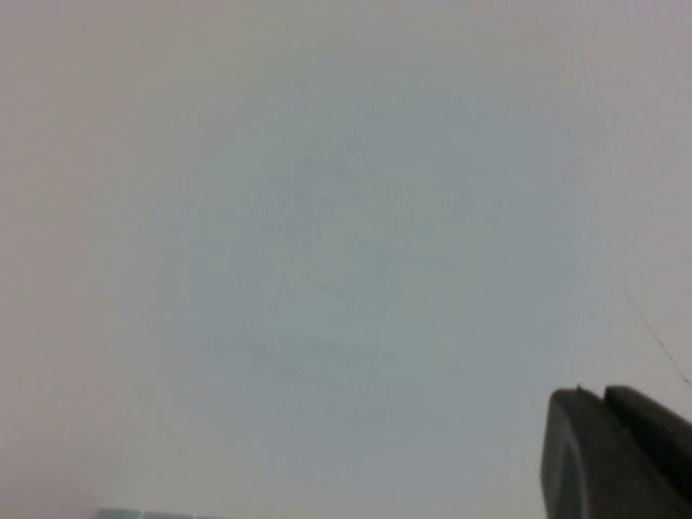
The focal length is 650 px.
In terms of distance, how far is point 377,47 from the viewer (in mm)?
376

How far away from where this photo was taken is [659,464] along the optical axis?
0.293 ft

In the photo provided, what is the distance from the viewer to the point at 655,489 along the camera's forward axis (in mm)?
78

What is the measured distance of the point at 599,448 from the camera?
88mm

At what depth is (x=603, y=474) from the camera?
3.22 inches

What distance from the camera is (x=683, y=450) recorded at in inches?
3.43

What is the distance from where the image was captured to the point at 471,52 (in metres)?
0.377

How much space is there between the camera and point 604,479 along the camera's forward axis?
8.1 centimetres

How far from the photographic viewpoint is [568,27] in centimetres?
37.1
